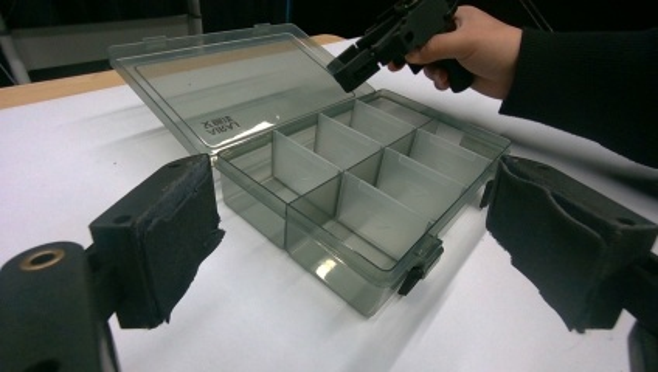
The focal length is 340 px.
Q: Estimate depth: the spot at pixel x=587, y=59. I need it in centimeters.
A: Seen from the camera, the spot at pixel x=587, y=59 lies at a depth of 29.1 cm.
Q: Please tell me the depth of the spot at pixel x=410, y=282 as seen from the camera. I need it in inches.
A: Looking through the camera, the spot at pixel x=410, y=282 is about 7.0 in away.
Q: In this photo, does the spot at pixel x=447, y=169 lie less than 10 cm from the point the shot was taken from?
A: no
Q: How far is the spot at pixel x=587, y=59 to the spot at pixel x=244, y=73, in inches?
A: distance from the spot at pixel x=587, y=59 to the spot at pixel x=244, y=73 is roughly 11.9 in
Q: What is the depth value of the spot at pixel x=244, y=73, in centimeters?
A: The z-distance from the camera to the spot at pixel x=244, y=73 is 30.3 cm.
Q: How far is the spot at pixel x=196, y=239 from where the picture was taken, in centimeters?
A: From the viewpoint of this photo, the spot at pixel x=196, y=239 is 8.5 cm away.
